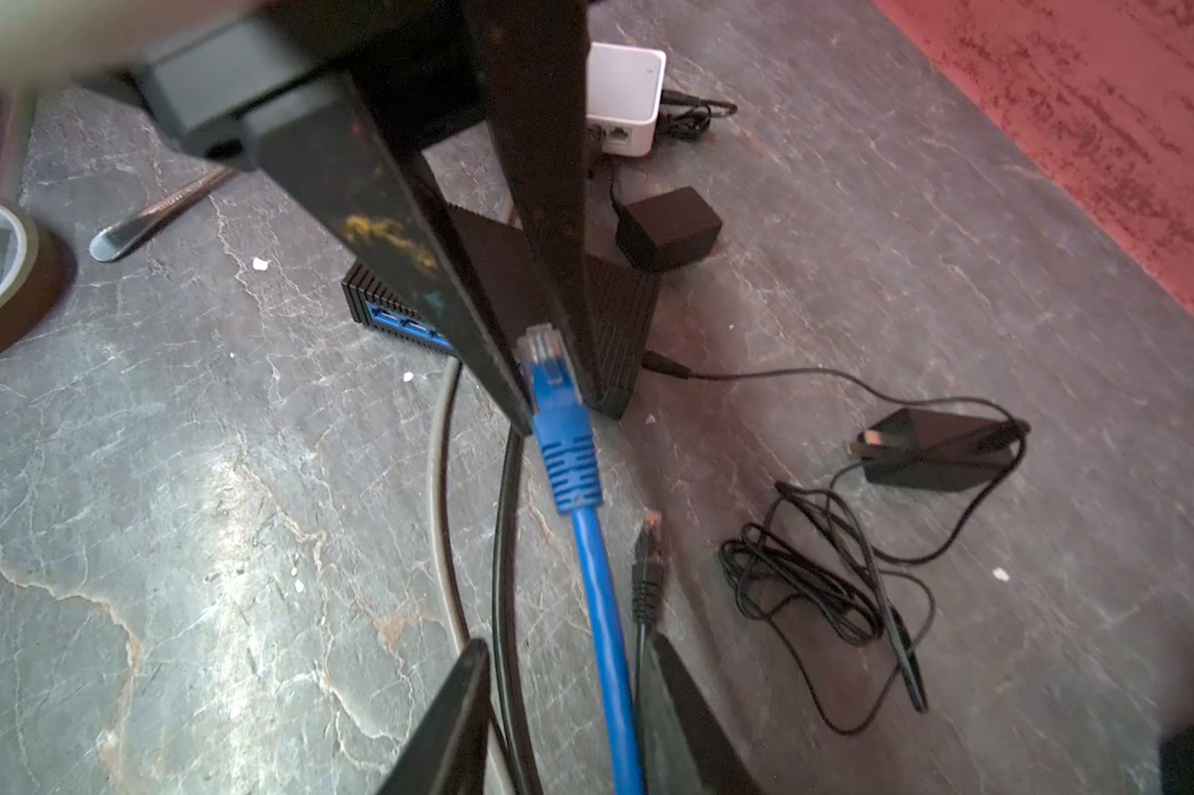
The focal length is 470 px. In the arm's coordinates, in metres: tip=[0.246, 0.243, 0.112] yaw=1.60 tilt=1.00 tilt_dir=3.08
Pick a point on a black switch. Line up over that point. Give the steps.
Black switch: at (620, 322)
Going straight down, the gripper lands at: (517, 678)
Offset right in the image ~ 0.041 m
Offset up in the image ~ 0.137 m
Image right, in the arm's axes = (cos(yaw), sin(yaw)) = (cos(1.60), sin(1.60)) = (-0.029, 1.000)
Image up, in the arm's axes = (-sin(yaw), cos(yaw)) = (-1.000, -0.029)
Move = offset right * image right + offset up * image up = 0.041 * (-0.029, 1.000) + 0.137 * (-1.000, -0.029) = (-0.138, 0.037) m
Target = tip + move = (0.246, 0.243) + (-0.138, 0.037) = (0.108, 0.280) m
Length of the move = sqrt((-0.138)**2 + 0.037**2) = 0.143 m
Lined up to begin with (within 0.02 m)? 0.143 >= 0.02, so no
